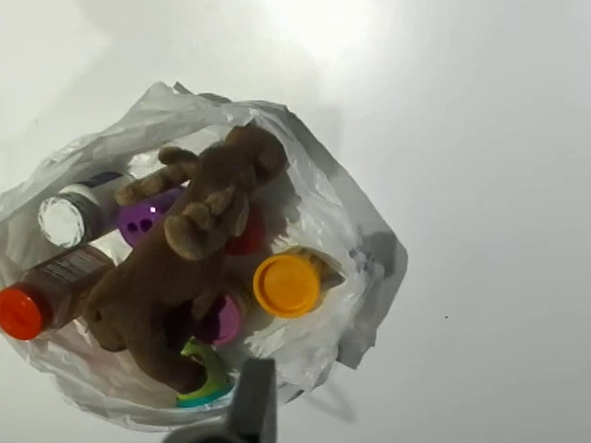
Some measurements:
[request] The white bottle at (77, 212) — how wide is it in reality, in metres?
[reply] 0.044
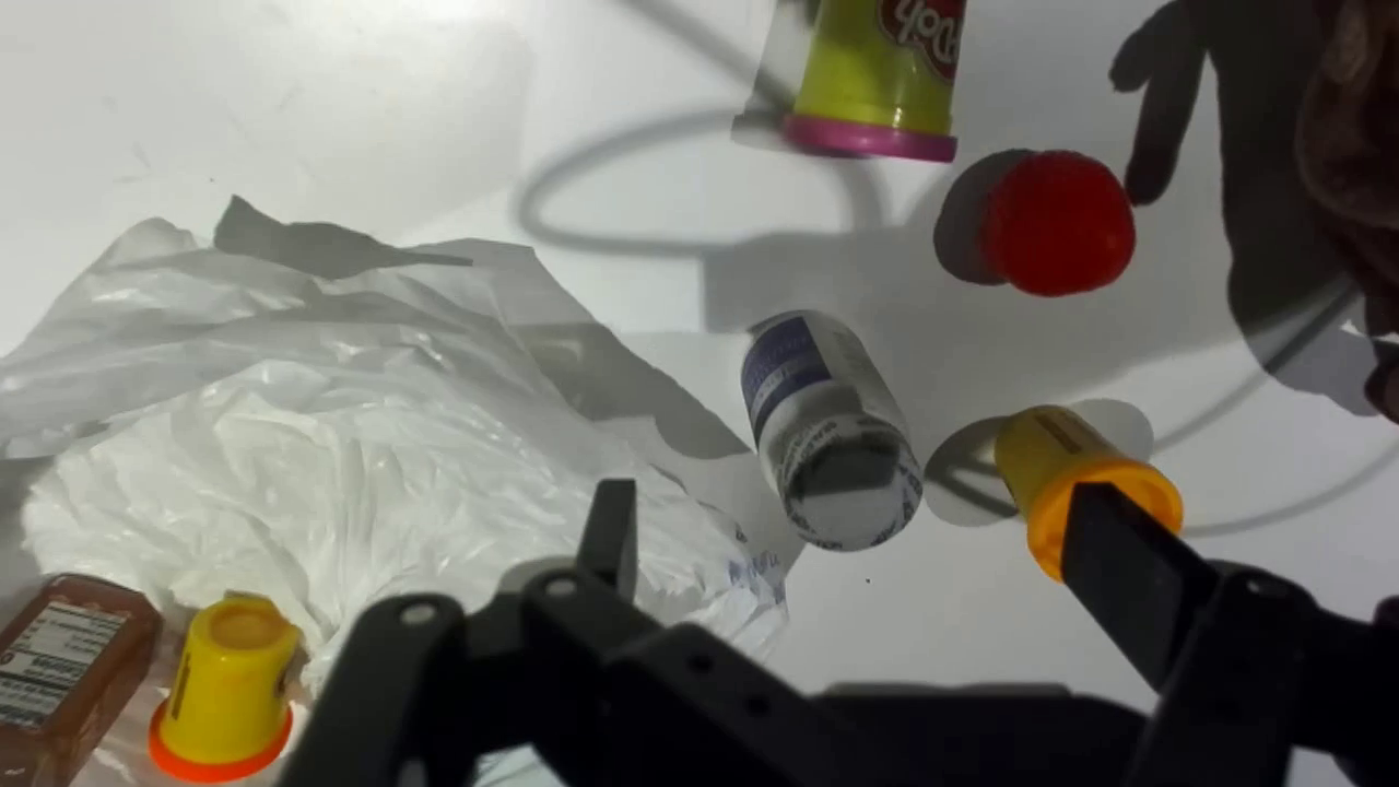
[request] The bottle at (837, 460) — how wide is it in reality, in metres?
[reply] 0.044
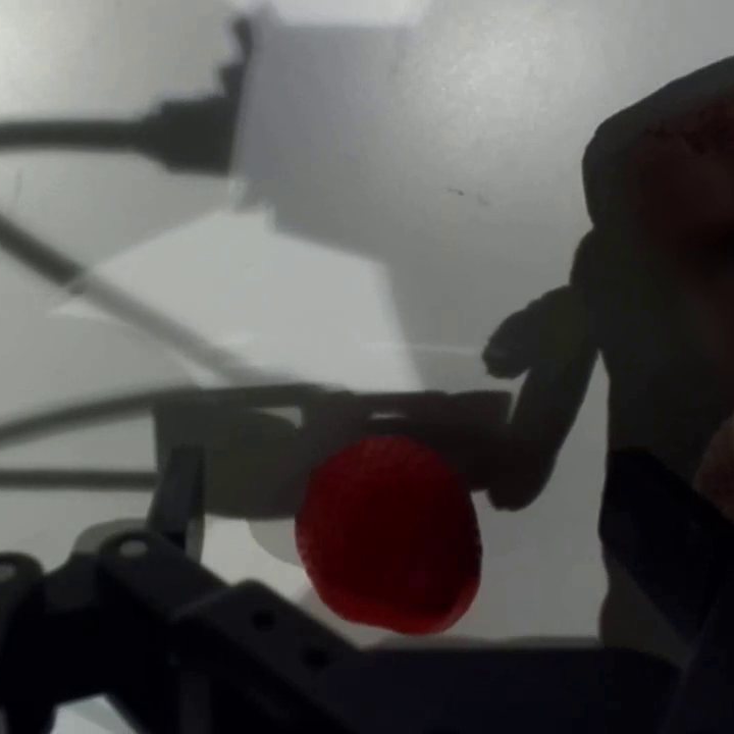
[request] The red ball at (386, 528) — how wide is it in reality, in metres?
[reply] 0.042
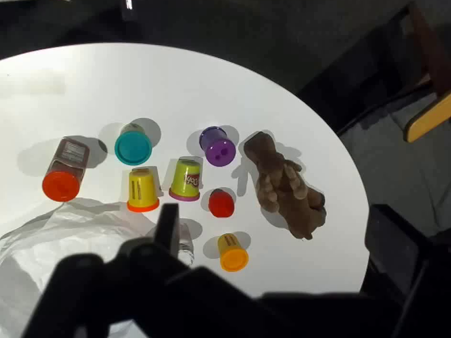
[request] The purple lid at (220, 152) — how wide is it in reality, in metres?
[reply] 0.044
